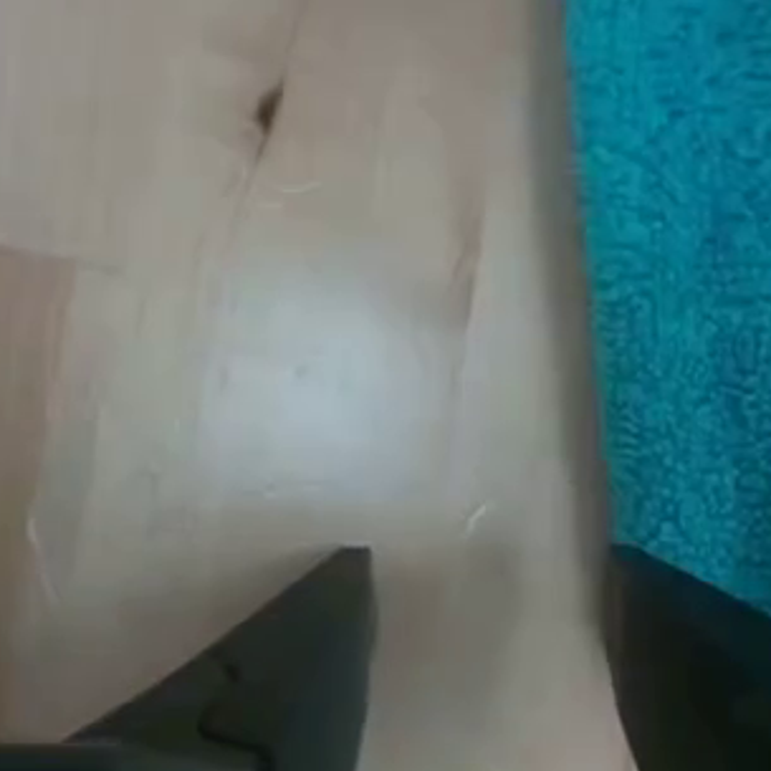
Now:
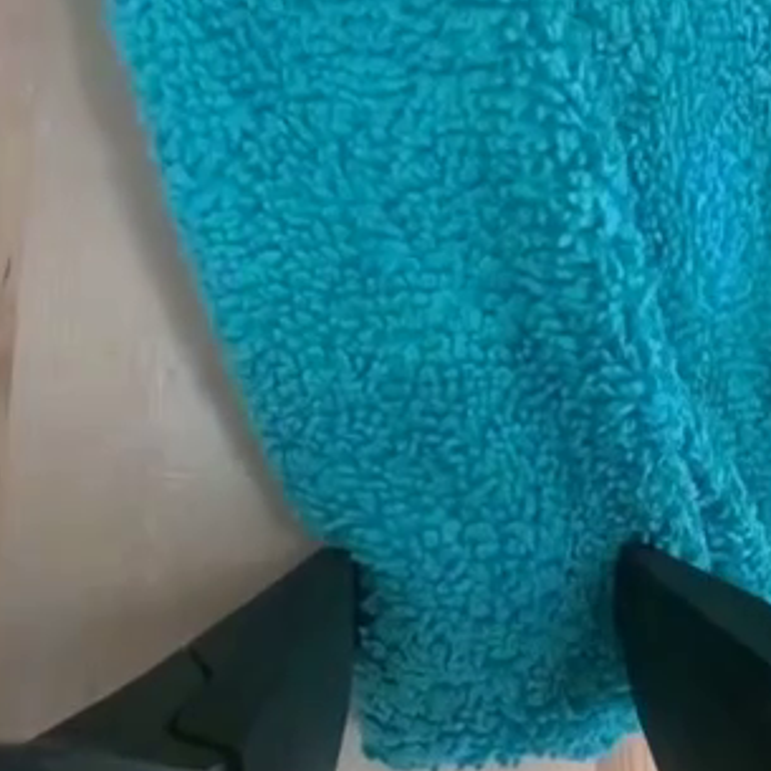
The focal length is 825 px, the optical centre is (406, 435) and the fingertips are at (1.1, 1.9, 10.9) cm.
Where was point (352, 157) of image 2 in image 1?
[732, 155]
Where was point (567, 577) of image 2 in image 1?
out of view
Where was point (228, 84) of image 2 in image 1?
[657, 91]
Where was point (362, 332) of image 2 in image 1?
[706, 296]
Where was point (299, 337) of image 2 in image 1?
[662, 292]
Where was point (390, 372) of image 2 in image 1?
[718, 332]
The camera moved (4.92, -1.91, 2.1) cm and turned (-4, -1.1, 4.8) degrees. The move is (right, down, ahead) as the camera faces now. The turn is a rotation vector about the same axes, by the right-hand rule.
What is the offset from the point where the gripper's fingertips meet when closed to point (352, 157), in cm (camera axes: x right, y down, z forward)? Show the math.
In image 1: (732, 155)
Lens distortion: small
With the camera's turn undone = (732, 155) rotated by (4, 1.1, -4.8) degrees = (732, 58)
Shift in x = 732 - 352 = 380 px
Pixels from centre = 732 - 406 = 326 px
Depth = (focal length * move right - pixels from centre * move ahead) / shift = (825 * 4.92 - 326 * 2.1) / 380 = (4059 - 684.6) / 380 = 3374.4 / 380 = 8.9 cm
Right of the camera = (x - centre x) * depth / focal length = (352 - 406) * 8.9 / 825 = -0.6 cm
Down from the camera = (y - centre y) * depth / focal length = (157 - 435) * 8.9 / 825 = -3.0 cm
Offset = (right, down, depth) - fingertips = (-0.6, -3.0, 8.9) - (1.1, 1.9, 10.9) = (-1.7, -4.9, -2.0) cm
Between the fingers? no
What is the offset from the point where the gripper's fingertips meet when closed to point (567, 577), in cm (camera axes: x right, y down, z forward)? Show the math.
In image 1: out of view, so can't triangulate
Estimated depth ~ 10.9 cm
Right of the camera = (x - centre x) * depth / focal length = (567 - 406) * 10.9 / 825 = 2.1 cm
Down from the camera = (y - centre y) * depth / focal length = (577 - 435) * 10.9 / 825 = 1.9 cm
Offset = (right, down, depth) - fingertips = (2.1, 1.9, 10.9) - (1.1, 1.9, 10.9) = (1.0, 0.0, 0.0) cm
Between the fingers? yes
